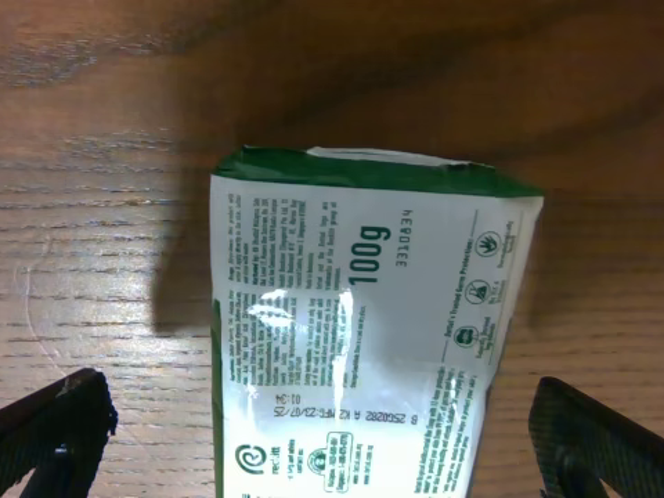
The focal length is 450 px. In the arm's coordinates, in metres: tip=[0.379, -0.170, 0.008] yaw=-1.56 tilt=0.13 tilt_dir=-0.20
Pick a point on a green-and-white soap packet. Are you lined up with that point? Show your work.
Green-and-white soap packet: pixel (358, 345)
Spot straight below the gripper: (313, 411)
Gap right in the image ≈ 0.007 m
Gap up in the image ≈ 0.021 m
Image right, in the arm's axes = (cos(yaw), sin(yaw)) = (cos(-1.56), sin(-1.56)) = (0.011, -1.000)
Image up, in the arm's axes = (-sin(yaw), cos(yaw)) = (1.000, 0.011)
Move = gap right · image right + gap up · image up = 0.007 · (0.011, -1.000) + 0.021 · (1.000, 0.011) = (0.021, -0.007) m
Goal = tip + move = (0.379, -0.170) + (0.021, -0.007) = (0.400, -0.177) m
Length of the move = √(0.021² + (-0.007)²) = 0.022 m
Lined up (within 0.02 m)? 0.022 ≥ 0.02, so no
